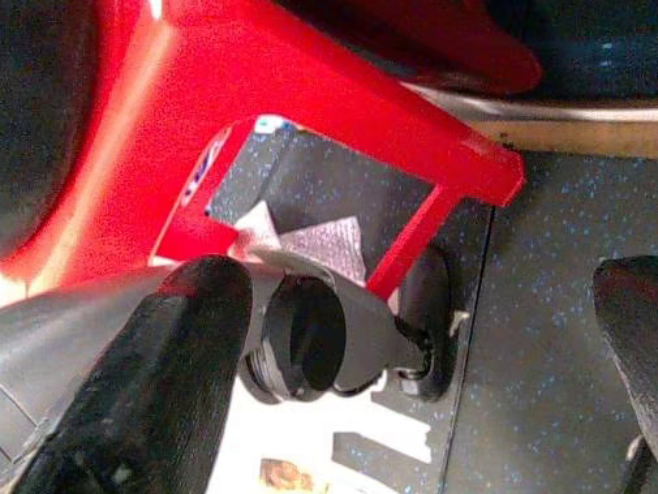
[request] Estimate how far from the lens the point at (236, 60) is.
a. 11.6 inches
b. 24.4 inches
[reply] a
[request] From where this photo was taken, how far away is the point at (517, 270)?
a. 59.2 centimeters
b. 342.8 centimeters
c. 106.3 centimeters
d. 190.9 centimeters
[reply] a
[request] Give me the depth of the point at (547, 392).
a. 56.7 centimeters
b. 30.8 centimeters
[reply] a
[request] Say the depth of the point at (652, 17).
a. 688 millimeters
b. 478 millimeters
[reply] b
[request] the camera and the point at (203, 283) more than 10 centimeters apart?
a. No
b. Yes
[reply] a
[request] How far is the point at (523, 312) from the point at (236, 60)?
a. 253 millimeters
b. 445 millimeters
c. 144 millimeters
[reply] b
